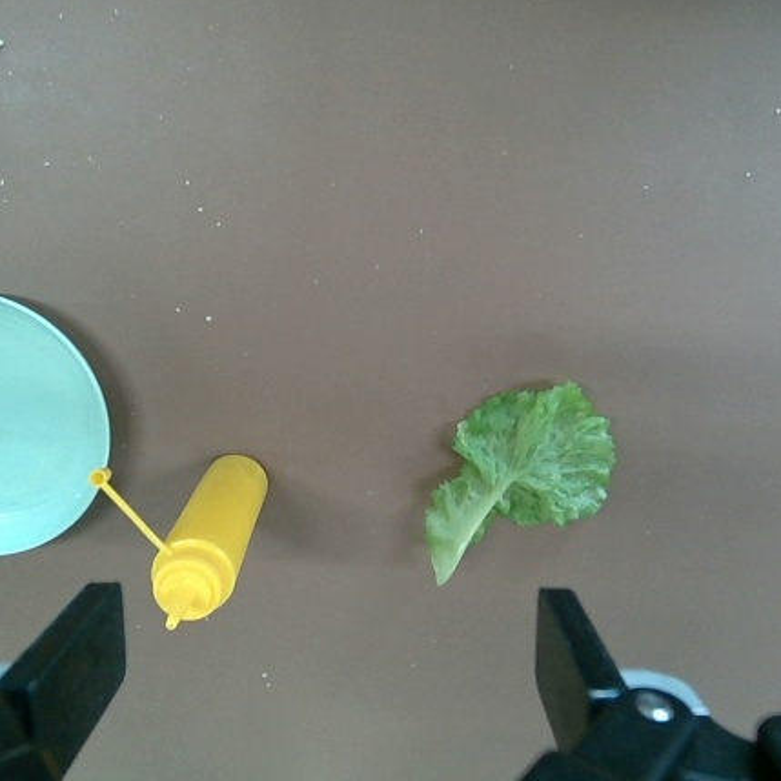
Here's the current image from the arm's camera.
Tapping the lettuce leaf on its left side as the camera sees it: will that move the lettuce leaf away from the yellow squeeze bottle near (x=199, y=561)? yes
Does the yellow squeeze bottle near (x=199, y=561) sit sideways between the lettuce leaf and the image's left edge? yes
